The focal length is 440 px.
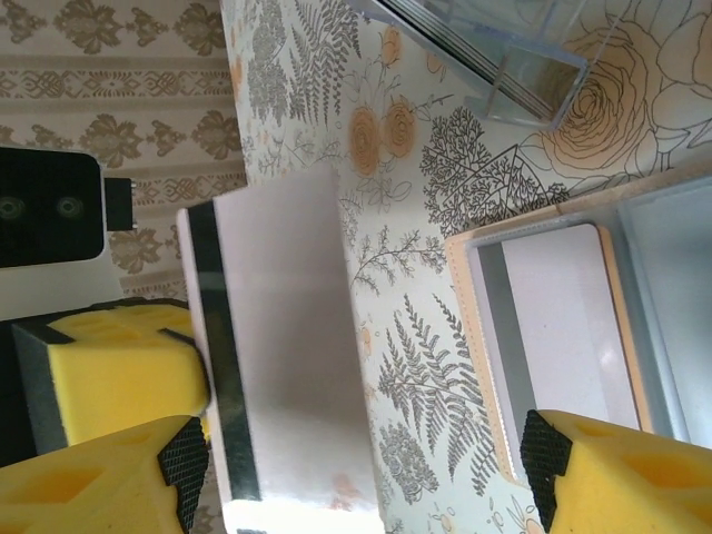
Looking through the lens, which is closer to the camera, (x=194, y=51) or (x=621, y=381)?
(x=621, y=381)

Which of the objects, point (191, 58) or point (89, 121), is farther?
point (191, 58)

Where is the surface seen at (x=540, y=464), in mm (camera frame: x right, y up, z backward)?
(36, -40, -86)

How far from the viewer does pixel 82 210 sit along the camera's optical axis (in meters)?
0.162

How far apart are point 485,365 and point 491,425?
2.9 centimetres

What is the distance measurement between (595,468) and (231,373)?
0.248 feet

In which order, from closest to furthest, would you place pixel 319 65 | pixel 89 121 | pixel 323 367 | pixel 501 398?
pixel 323 367, pixel 501 398, pixel 319 65, pixel 89 121

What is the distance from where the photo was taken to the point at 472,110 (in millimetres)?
167

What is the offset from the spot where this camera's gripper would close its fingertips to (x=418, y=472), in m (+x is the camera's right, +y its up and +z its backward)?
(0.035, -0.090, -0.171)

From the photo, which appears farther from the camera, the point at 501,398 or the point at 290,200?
the point at 501,398

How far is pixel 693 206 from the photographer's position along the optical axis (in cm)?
10.3

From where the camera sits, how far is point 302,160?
14.16 inches

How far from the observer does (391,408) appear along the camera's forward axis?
0.285 m

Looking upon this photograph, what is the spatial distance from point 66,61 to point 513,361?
2.071ft

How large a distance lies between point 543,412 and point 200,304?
3.16 inches

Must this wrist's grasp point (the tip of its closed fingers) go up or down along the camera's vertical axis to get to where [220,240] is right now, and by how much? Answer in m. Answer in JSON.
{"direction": "up", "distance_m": 0.041}

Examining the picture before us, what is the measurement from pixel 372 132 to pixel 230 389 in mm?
178

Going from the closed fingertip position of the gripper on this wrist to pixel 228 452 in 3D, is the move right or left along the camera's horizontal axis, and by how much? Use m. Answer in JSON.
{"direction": "left", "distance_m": 0.033}

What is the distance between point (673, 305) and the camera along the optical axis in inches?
4.07

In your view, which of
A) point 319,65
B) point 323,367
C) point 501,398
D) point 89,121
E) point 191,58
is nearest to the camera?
point 323,367

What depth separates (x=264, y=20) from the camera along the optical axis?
383 mm

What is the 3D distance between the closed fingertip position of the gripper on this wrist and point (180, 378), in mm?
48

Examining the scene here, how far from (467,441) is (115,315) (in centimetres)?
16.4

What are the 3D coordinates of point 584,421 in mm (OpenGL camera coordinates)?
(43, -30, -82)

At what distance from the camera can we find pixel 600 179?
0.407 feet

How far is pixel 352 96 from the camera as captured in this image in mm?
256

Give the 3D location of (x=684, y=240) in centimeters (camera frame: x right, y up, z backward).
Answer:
(7.9, 0.6, -10.5)
